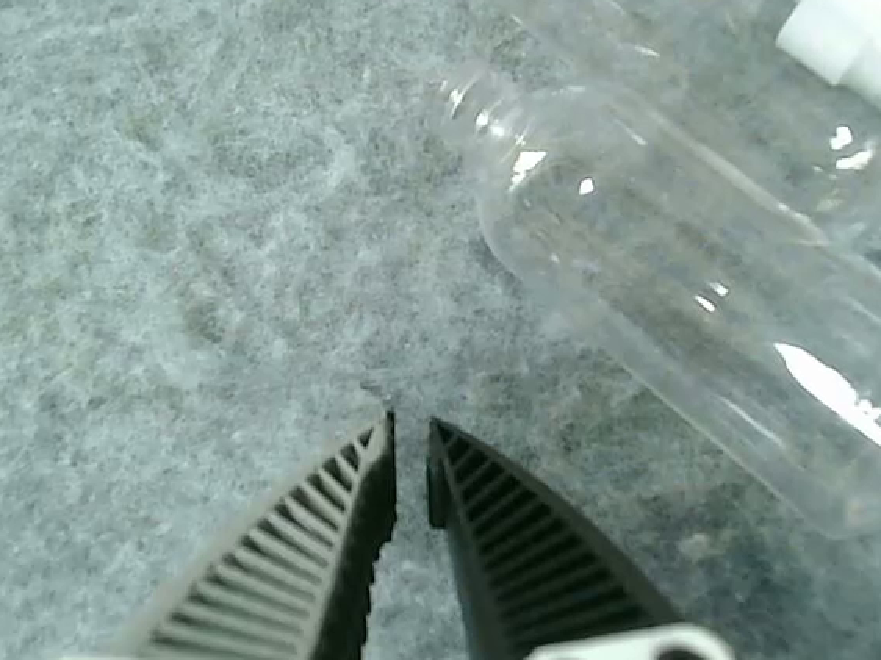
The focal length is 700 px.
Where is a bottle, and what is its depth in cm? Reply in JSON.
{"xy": [776, 343], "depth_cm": 14.2}
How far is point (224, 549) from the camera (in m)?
0.100
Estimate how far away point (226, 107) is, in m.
0.170
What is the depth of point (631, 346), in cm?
14.5
